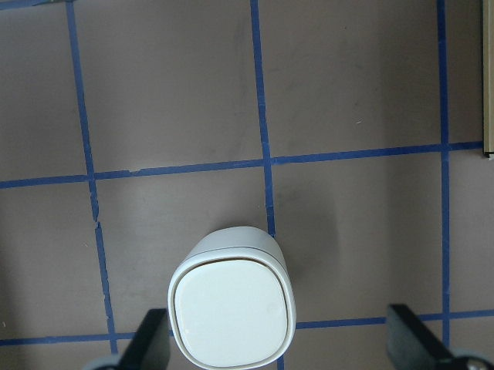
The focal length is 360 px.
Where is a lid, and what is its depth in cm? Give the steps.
Location: (230, 306)
Endpoints: (176, 316), (286, 310)
Size in the image = sqrt((286 - 176)**2 + (316 - 310)**2) = 110 px
Actual size ~ 11.3 cm
Distance = focal length * actual size / size in the image = 360 * 11.3 / 110 = 37.0 cm
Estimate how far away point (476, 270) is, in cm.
48.9
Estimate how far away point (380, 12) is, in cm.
44.8
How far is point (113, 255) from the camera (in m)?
0.505
